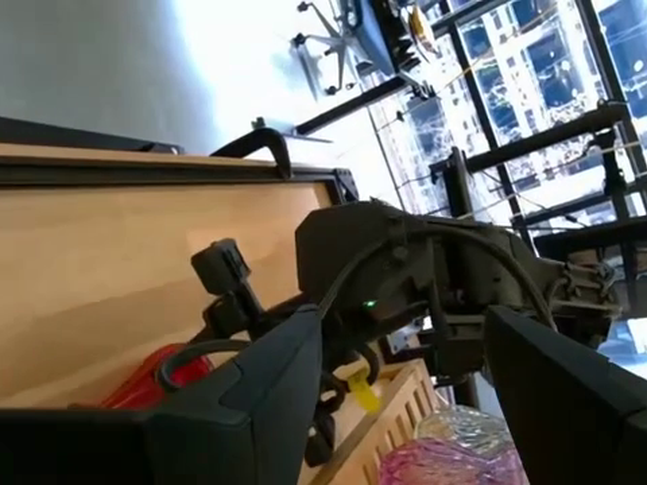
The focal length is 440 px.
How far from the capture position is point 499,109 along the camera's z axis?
10.151ft

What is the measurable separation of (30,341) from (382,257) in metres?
0.26

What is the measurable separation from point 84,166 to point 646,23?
11.142ft

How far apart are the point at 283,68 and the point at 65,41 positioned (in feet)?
4.33

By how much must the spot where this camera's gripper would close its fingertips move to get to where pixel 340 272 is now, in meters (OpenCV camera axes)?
(-0.010, -0.003, 0.140)

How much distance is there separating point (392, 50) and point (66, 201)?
69.34 inches

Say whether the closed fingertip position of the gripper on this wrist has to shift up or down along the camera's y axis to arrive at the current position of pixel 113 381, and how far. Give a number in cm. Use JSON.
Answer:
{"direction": "down", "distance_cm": 9.2}

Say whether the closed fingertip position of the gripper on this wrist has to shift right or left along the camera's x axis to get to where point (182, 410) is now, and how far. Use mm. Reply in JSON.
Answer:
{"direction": "left", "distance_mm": 39}

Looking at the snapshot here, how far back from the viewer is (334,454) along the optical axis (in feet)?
1.08

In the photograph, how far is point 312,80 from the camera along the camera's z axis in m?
2.81

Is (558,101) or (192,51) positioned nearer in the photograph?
(192,51)

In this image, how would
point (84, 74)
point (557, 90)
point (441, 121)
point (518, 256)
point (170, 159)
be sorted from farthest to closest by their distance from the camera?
point (441, 121)
point (557, 90)
point (84, 74)
point (170, 159)
point (518, 256)

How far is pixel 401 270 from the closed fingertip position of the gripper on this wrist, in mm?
137

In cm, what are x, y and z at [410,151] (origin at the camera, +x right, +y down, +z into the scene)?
(67.6, -70.1, 332.5)

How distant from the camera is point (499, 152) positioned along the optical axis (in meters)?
1.17

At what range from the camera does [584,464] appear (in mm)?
62

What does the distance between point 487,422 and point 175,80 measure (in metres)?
1.78

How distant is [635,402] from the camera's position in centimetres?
5.7

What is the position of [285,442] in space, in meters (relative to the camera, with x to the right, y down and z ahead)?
(-0.006, 0.034, 0.075)

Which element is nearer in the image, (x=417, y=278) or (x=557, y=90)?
(x=417, y=278)

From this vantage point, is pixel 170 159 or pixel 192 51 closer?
pixel 170 159

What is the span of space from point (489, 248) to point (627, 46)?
3.24m

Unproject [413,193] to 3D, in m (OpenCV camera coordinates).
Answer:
(0.649, -0.353, 3.095)

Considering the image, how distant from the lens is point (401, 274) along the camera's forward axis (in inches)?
9.53

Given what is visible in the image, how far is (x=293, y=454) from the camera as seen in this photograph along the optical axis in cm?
8.0

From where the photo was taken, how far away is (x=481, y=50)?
10.230 feet

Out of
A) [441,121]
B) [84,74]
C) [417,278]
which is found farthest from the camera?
[441,121]
